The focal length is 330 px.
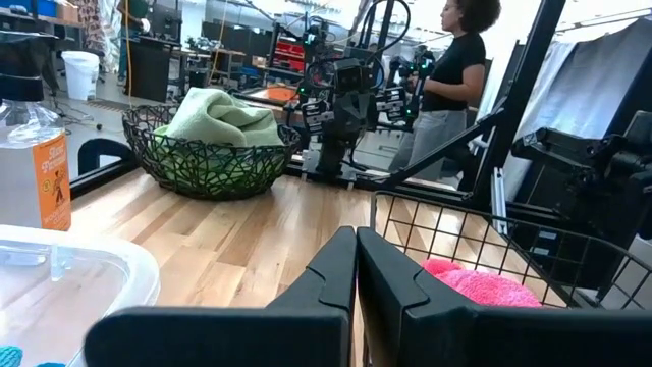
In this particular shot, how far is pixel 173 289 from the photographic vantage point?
348 millimetres

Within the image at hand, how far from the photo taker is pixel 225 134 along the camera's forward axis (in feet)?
1.745

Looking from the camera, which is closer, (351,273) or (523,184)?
(351,273)

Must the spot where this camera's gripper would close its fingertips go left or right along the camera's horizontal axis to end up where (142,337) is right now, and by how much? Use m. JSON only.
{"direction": "left", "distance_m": 0.030}

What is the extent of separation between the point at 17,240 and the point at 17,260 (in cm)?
1.0

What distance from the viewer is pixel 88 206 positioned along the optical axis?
0.469m

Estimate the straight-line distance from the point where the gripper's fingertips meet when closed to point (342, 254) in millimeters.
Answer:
28

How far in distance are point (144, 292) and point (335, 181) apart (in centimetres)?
63.2

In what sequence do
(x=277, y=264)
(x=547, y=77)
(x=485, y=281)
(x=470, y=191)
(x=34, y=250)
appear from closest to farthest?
(x=34, y=250), (x=485, y=281), (x=277, y=264), (x=470, y=191), (x=547, y=77)

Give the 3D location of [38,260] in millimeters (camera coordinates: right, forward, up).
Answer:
(-133, 150, -34)

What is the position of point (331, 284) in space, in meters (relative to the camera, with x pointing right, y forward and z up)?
(0.001, 0.067, -0.020)

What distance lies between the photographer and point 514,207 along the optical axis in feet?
2.624

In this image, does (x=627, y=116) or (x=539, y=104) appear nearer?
(x=627, y=116)

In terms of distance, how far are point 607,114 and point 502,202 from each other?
2242 millimetres

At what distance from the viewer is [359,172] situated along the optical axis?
0.803 meters

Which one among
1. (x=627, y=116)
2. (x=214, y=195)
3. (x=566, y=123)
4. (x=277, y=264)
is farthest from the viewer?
(x=566, y=123)

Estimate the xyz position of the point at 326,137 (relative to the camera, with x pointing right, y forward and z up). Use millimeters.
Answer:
(-4, 746, 111)

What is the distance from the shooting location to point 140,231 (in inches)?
17.21

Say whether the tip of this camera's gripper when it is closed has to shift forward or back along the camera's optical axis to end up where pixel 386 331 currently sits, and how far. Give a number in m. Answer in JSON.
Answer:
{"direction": "back", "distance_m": 0.037}

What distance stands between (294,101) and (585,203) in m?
1.481

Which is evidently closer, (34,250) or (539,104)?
(34,250)

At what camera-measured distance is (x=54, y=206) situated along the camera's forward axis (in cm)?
34.8

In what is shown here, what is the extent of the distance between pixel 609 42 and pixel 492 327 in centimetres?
352.3

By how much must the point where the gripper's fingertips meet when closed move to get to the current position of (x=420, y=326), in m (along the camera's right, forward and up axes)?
(0.005, -0.055, -0.004)

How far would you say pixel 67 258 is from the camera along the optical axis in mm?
150

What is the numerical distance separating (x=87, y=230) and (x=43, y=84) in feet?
0.599

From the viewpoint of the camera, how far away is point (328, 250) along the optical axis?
85 mm
